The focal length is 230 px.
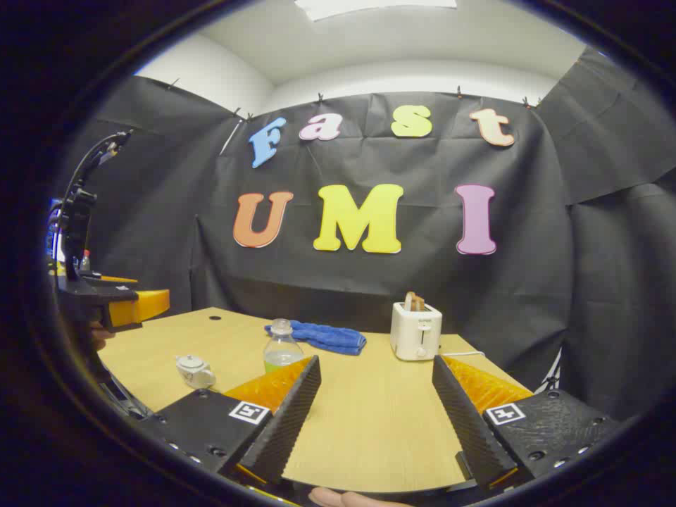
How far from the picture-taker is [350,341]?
664 mm

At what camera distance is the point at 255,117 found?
1.347 metres

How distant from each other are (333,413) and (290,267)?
0.727 meters

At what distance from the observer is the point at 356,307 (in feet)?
2.795

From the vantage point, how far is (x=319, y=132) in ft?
3.552

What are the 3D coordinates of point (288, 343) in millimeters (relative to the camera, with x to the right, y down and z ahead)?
(-77, 146, 299)

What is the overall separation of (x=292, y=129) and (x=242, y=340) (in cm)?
126.3

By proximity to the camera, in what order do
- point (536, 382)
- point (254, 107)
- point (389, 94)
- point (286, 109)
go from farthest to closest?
1. point (254, 107)
2. point (286, 109)
3. point (389, 94)
4. point (536, 382)

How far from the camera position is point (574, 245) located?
48.3 cm

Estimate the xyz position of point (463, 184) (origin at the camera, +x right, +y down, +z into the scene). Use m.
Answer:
(0.475, -0.312, 0.743)

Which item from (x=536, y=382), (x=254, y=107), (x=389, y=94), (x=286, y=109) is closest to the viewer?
(x=536, y=382)

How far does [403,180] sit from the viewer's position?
0.858m

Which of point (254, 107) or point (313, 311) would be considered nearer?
point (313, 311)

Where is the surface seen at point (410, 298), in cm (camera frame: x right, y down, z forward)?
(22.6, 16.0, 67.0)

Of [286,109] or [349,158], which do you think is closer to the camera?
[349,158]

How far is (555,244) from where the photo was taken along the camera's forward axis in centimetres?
54.1

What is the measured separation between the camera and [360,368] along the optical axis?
52.3cm

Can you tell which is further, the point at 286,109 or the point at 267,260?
the point at 286,109

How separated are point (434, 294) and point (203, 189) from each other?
4.923 ft

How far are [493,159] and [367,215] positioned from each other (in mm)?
614

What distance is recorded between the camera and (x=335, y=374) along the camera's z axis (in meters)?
0.491

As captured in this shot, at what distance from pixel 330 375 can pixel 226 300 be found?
836mm

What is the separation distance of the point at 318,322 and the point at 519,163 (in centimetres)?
114.4
